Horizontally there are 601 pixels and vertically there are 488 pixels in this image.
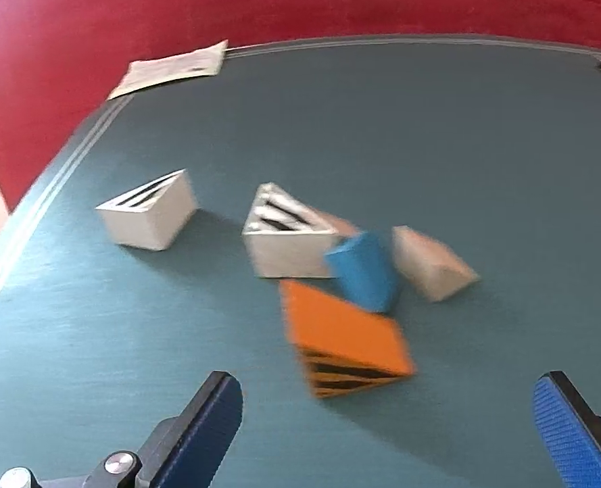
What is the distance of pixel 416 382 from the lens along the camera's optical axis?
158 mm

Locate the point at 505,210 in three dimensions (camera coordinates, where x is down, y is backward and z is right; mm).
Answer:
(-21, -227, 121)

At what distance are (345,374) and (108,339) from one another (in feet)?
0.420

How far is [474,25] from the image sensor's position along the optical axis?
500 mm

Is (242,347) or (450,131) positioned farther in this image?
(450,131)

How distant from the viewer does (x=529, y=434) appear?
5.14 inches

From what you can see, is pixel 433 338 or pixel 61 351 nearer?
pixel 433 338

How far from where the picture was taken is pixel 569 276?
0.600 feet

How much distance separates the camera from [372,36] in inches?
20.01

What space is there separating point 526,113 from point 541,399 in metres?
0.301

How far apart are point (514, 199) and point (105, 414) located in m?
0.256

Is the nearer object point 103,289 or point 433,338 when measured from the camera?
point 433,338

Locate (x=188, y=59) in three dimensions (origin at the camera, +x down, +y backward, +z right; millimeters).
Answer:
(-242, -507, -158)

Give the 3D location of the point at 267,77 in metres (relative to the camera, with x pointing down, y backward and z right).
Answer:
(-0.179, -0.429, -0.042)

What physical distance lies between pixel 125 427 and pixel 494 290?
0.605 ft

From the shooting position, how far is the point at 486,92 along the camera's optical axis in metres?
0.352

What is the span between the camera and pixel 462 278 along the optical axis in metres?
0.184

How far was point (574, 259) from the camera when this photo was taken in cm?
19.0

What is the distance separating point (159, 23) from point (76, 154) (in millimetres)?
285

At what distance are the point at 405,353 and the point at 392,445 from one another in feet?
0.139

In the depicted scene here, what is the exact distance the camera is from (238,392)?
0.114 metres

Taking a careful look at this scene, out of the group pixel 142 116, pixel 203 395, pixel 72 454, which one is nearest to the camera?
pixel 203 395

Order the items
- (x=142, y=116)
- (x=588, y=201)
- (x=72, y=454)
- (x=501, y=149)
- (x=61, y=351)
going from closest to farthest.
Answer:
(x=72, y=454) < (x=61, y=351) < (x=588, y=201) < (x=501, y=149) < (x=142, y=116)
